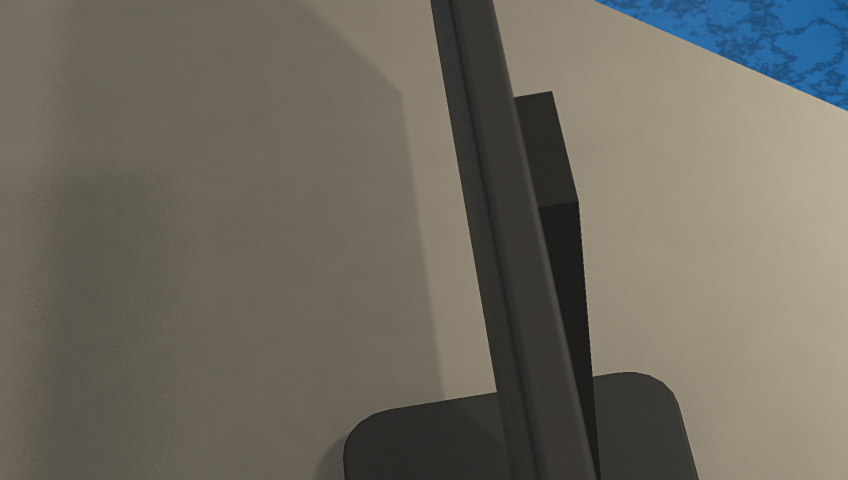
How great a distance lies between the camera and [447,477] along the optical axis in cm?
77.9

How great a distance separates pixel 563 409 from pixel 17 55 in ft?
2.898

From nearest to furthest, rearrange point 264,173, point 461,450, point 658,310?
point 461,450, point 658,310, point 264,173

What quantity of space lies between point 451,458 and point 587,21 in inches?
13.73

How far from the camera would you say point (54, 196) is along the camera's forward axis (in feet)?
3.172

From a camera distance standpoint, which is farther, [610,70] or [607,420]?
[610,70]

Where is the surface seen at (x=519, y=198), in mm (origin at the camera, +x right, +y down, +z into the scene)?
(17, -7, 278)

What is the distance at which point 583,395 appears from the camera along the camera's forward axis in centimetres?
59.6

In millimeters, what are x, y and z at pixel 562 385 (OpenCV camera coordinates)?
(22, 23, 249)

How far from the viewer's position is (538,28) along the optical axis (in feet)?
3.335

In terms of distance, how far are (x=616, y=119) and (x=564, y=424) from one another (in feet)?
2.361

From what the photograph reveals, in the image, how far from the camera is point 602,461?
774 mm

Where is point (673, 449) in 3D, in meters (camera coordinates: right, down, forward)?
(0.121, 0.102, 0.774)

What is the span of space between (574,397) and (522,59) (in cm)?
76.4

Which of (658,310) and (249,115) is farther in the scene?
(249,115)

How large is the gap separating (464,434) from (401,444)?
1.26 inches

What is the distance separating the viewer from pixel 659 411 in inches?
31.10

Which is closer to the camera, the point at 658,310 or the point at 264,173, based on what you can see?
the point at 658,310

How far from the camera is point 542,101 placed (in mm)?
555

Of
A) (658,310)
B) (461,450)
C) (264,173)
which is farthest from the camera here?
(264,173)

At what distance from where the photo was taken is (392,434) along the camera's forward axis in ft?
2.628

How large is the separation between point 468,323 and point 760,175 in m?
0.192

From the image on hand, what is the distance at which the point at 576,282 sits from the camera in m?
0.550
